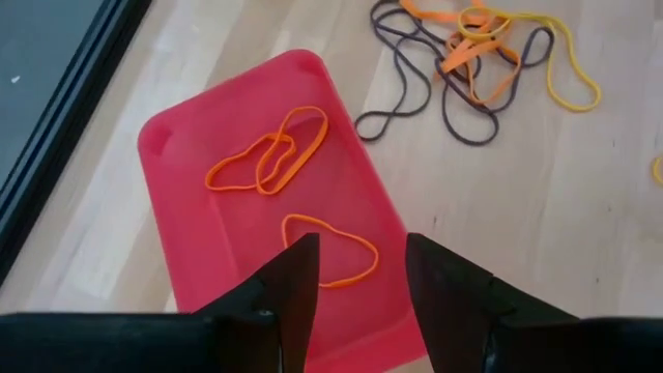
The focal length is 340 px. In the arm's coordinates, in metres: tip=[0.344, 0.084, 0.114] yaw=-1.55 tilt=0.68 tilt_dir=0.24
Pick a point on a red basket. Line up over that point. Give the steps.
Red basket: at (260, 208)
Going straight down, the gripper lands at: (382, 273)
Gap right in the picture: about -0.087 m
Gap up in the picture: about 0.048 m
Picture right, in the arm's axes = (cos(yaw), sin(yaw)) = (cos(-1.55), sin(-1.55)) = (0.021, -1.000)
Picture up, in the arm's axes = (-sin(yaw), cos(yaw)) = (1.000, 0.021)
Move = gap right * picture right + gap up * picture up = -0.087 * (0.021, -1.000) + 0.048 * (1.000, 0.021) = (0.046, 0.088) m
New position = tip + move = (0.344, 0.084) + (0.046, 0.088) = (0.390, 0.172) m
Distance to move = sqrt(0.046^2 + 0.088^2) = 0.099 m
Lined up already (within 0.02 m)? 0.099 >= 0.02, so no
